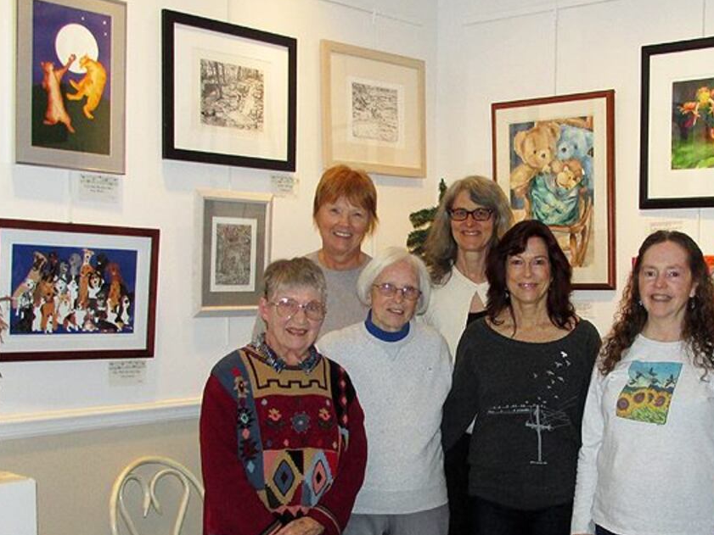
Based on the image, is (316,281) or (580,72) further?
(580,72)

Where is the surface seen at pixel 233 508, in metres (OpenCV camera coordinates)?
(-0.30, 0.60, 2.58)

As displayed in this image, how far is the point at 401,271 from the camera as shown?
2.87 m

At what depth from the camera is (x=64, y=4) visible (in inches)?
133

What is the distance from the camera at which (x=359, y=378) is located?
114 inches

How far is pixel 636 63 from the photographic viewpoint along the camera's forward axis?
4.08 meters

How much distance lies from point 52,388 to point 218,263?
75 cm

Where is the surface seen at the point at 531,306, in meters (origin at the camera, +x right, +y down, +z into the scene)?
(0.50, 0.11, 2.89)

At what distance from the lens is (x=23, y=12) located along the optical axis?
3274 mm

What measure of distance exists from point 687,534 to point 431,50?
2.87 m

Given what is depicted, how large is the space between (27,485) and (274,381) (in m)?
0.76

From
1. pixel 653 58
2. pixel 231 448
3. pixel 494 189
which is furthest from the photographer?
pixel 653 58

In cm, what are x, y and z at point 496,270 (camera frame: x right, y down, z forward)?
(41, 1, 296)

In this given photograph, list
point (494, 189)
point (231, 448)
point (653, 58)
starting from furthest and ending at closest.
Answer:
point (653, 58) → point (494, 189) → point (231, 448)

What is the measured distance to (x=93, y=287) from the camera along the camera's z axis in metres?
3.48

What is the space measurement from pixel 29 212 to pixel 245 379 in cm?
111

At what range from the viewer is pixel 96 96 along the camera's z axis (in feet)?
11.4

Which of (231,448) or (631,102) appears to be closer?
(231,448)

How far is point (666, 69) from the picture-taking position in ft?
12.9

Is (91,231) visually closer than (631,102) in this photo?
Yes

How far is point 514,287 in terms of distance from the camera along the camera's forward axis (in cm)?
288

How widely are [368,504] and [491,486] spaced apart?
0.35m

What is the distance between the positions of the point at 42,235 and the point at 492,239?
1.44 meters
